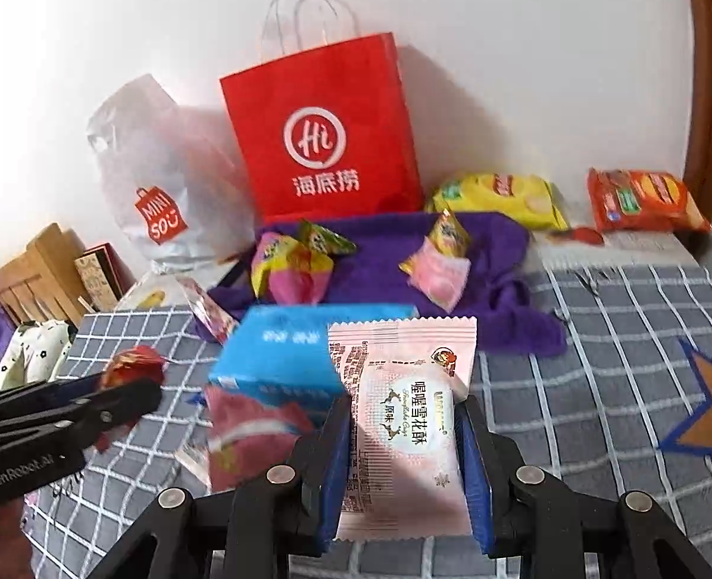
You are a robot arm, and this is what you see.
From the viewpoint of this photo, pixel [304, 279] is 0.400 metres away.
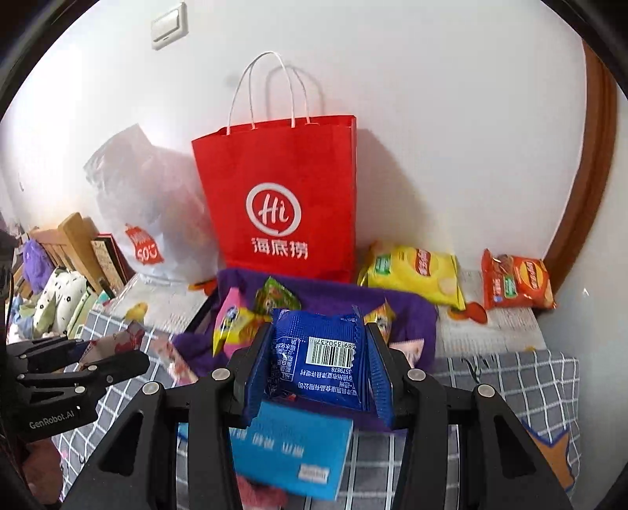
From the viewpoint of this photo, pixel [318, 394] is 0.090 metres away.
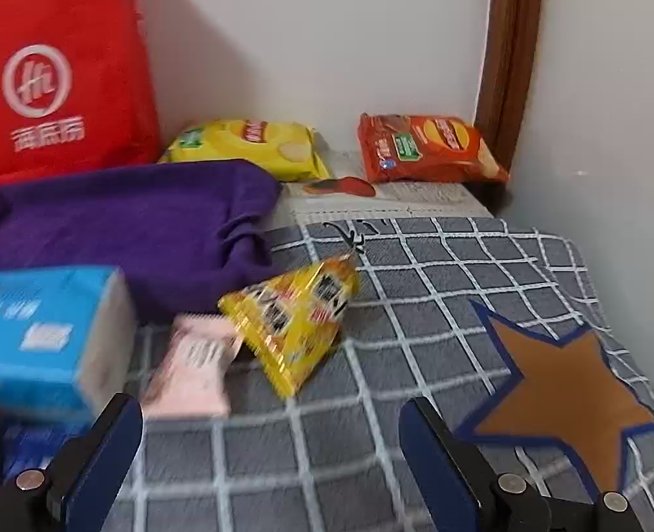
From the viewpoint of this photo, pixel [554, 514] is 0.062 metres away.
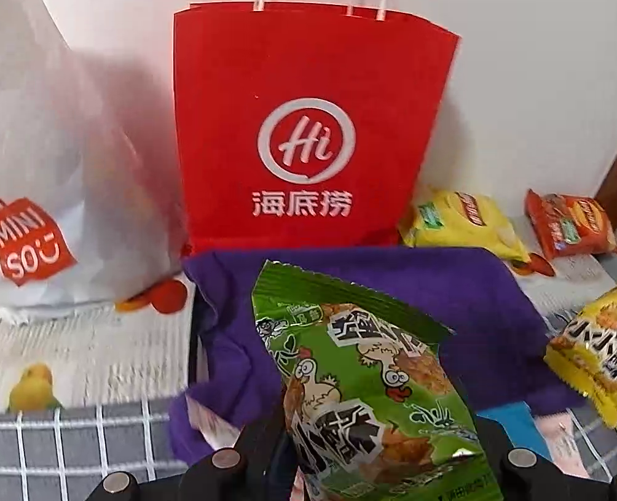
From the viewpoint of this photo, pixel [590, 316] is 0.155 metres away.
